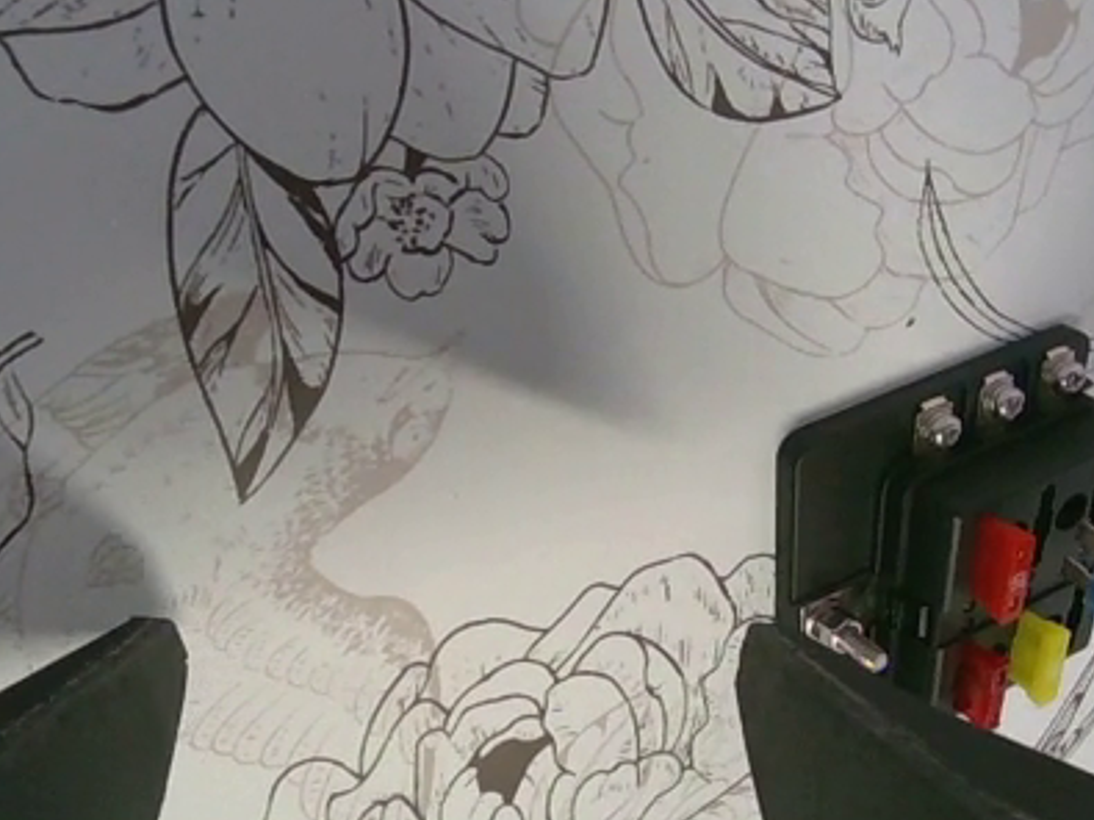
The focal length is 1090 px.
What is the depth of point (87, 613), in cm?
15.2
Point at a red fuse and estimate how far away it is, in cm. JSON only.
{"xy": [1003, 555], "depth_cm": 19.5}
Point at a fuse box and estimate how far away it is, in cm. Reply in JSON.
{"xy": [937, 500], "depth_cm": 19.6}
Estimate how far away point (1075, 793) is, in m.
0.084
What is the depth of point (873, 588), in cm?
20.9
